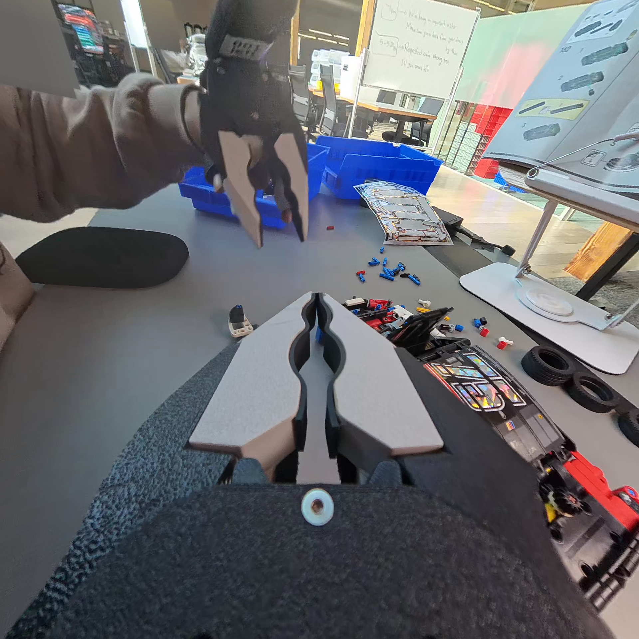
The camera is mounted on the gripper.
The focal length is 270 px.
Which is nearer to us in this shot, point (416, 7) or point (161, 350)?
A) point (416, 7)
B) point (161, 350)
Answer:
B
Which is nearer to us in this shot, point (417, 240) or point (598, 466)?
A) point (417, 240)
B) point (598, 466)
Answer:
B
Which is nearer to us in this shot, point (455, 270) or point (597, 452)?
A) point (597, 452)
B) point (455, 270)
Answer:
A
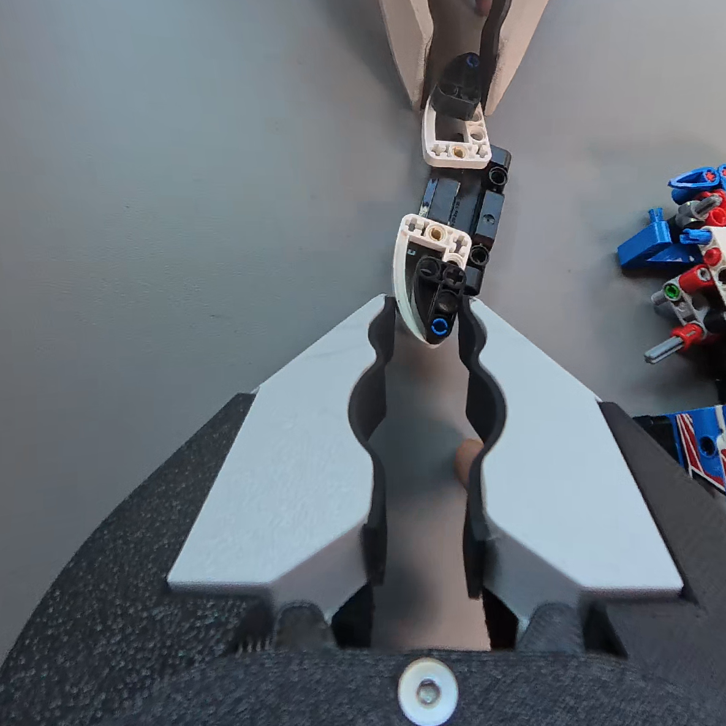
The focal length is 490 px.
Which is nearer to us in this shot, point (393, 527) or point (570, 567)?
A) point (570, 567)
B) point (393, 527)
Answer:
A
Which is nearer to us in this shot, point (375, 335) or point (599, 374)?
A) point (375, 335)
B) point (599, 374)
Answer:
A
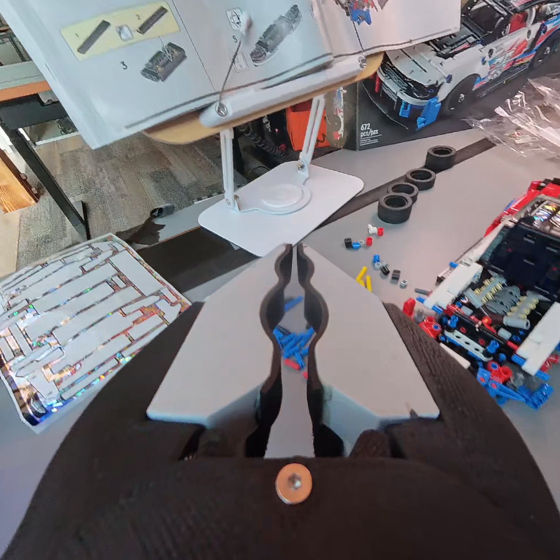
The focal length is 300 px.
Which is nearer to us in this shot, point (304, 450) or point (8, 56)?
A) point (304, 450)
B) point (8, 56)
Answer:
A
Which is nearer to us in this shot, point (144, 265) or point (396, 154)?
A) point (144, 265)
B) point (396, 154)
Answer:
A
